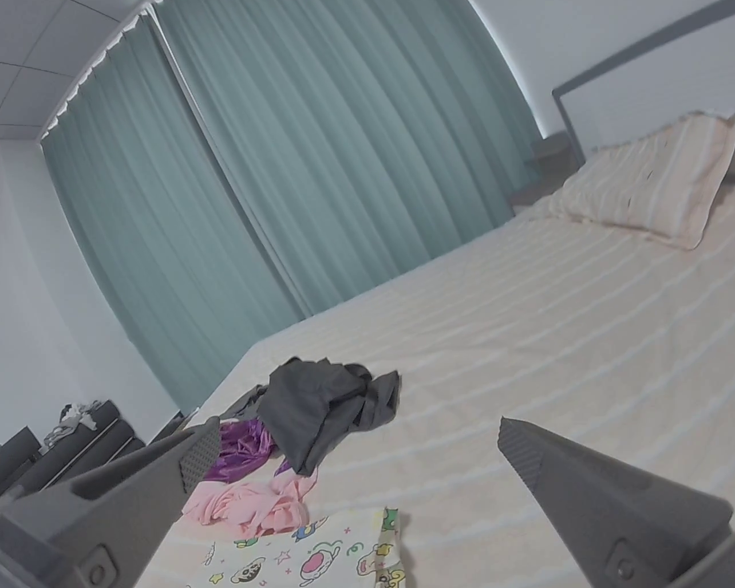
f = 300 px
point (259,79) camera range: 1.4 metres
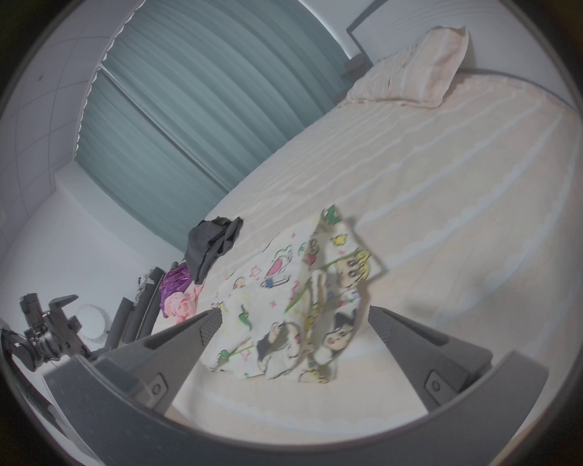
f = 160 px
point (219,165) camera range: 1.5 metres
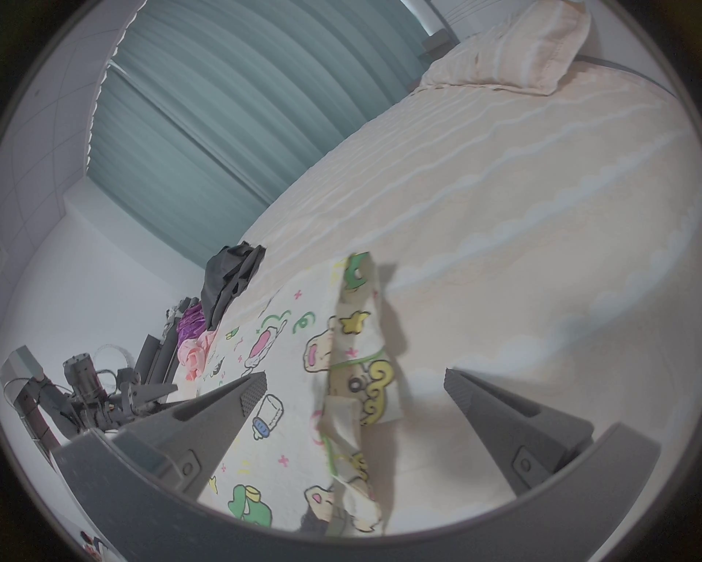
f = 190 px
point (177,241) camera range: 1.8 metres
